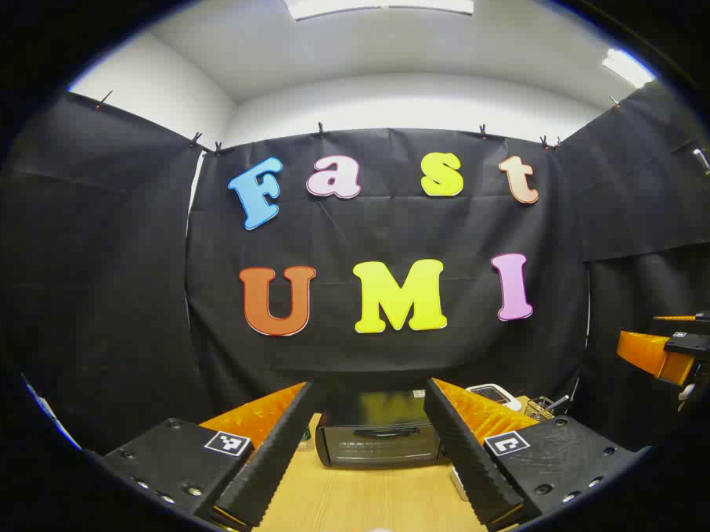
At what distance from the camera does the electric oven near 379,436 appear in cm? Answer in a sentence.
I'd say 38.1 centimetres.

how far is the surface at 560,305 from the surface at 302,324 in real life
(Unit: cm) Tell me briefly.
98.3 centimetres or so.

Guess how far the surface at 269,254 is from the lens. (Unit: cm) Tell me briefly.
Maybe 91.7 centimetres.

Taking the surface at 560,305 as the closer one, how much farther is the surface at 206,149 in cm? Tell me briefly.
Estimated 28.3 centimetres.

